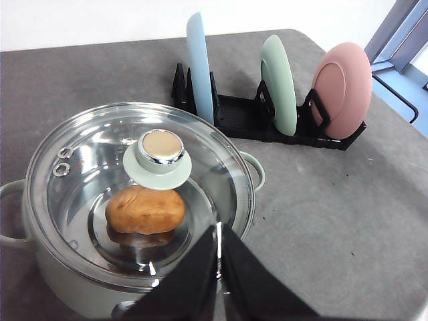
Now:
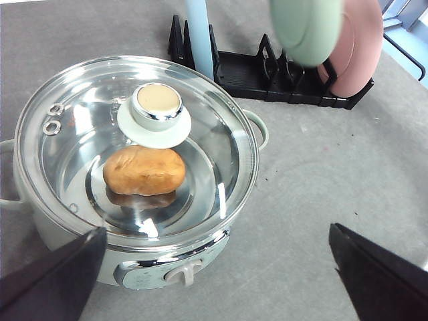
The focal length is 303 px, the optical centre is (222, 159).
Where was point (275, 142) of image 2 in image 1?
[272, 182]
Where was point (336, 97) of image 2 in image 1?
[331, 139]
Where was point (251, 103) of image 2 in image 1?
[249, 143]
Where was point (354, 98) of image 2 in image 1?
[347, 140]
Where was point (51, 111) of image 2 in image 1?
[61, 154]
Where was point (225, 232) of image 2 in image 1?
hidden
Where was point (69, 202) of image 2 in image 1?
[71, 239]
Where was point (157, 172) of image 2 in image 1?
[157, 212]
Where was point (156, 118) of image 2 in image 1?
[159, 162]
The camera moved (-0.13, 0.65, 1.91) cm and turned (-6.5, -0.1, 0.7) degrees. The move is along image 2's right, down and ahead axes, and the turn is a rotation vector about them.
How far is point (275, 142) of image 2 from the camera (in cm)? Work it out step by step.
Same point in image 1: (272, 182)
Lens distortion: small
Corrected for the turn = (272, 182) rotated by (6.5, 0.1, -0.7) degrees = (273, 147)
Shift in y = 147 - 142 = 5 px, too small to triangulate
Depth by eye: about 56.6 cm
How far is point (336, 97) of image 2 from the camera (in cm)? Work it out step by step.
Same point in image 1: (331, 139)
Lens distortion: small
Corrected for the turn = (331, 139) rotated by (6.5, 0.1, -0.7) degrees = (333, 103)
Shift in y = 103 - 97 = 6 px, too small to triangulate
Depth by eye: about 65.6 cm
